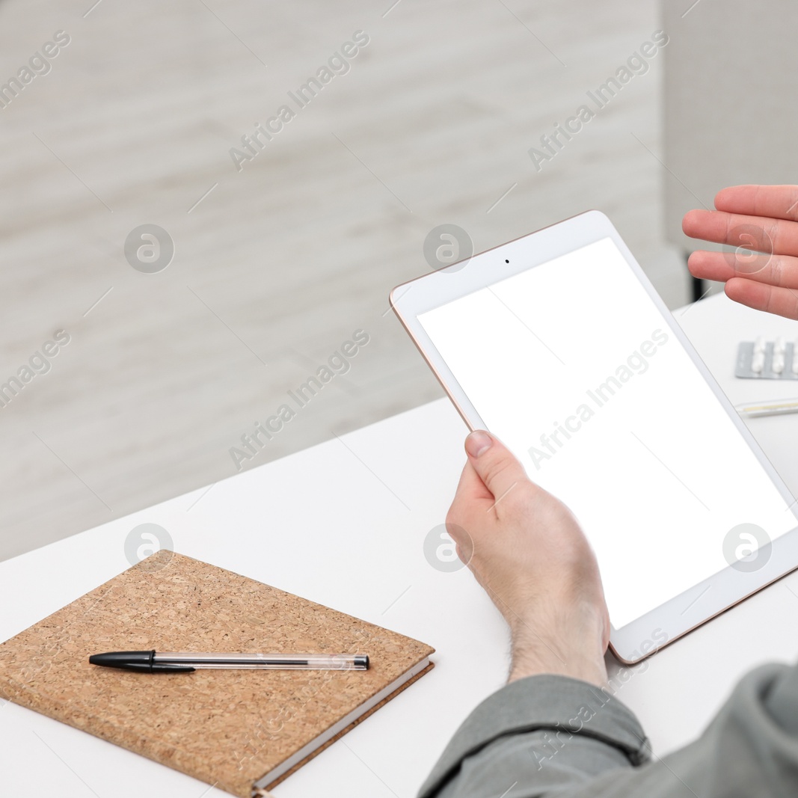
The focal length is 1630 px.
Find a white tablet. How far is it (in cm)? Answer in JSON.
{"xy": [613, 422], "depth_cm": 91.4}
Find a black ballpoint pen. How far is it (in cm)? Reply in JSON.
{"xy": [221, 660], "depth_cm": 82.7}
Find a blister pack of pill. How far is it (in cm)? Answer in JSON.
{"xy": [795, 359], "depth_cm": 106.1}
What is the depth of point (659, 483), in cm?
90.4
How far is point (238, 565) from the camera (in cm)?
91.3
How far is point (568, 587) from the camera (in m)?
0.827
